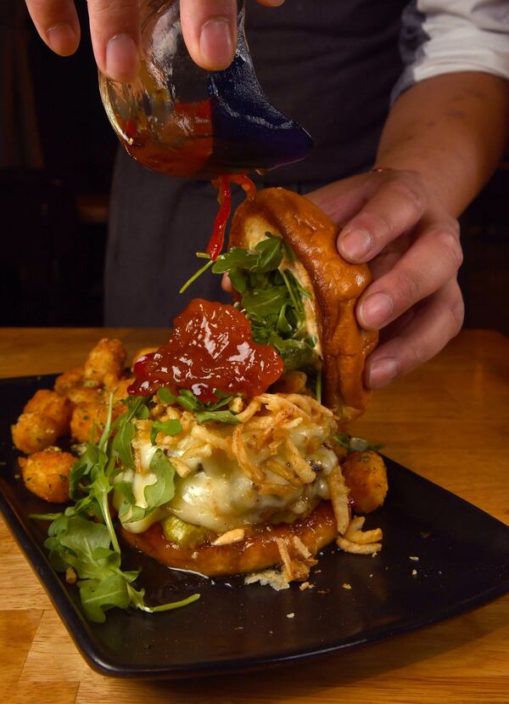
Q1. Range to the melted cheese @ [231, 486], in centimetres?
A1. around 57.6 cm

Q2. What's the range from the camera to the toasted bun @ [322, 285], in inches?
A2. around 24.0 in

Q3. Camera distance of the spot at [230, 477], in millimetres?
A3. around 577 mm

